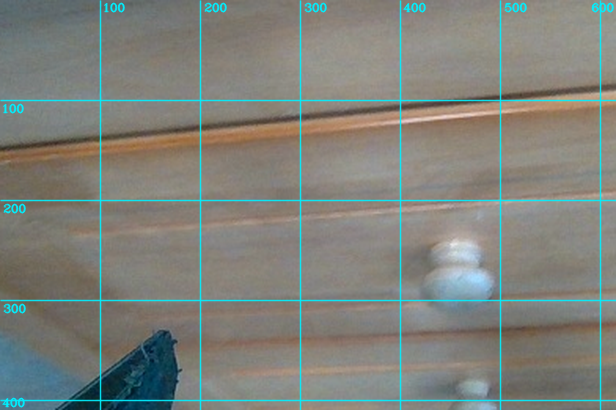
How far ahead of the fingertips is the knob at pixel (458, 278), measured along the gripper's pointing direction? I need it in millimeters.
around 90 millimetres
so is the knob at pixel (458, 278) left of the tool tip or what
no
